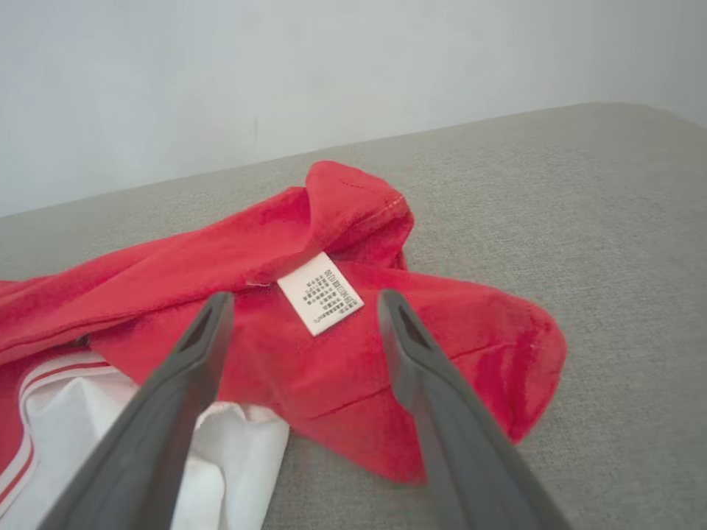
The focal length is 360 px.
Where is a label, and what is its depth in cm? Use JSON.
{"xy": [319, 293], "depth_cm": 16.6}
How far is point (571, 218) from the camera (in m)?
0.229
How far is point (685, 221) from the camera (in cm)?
21.1
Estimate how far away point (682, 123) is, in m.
0.317
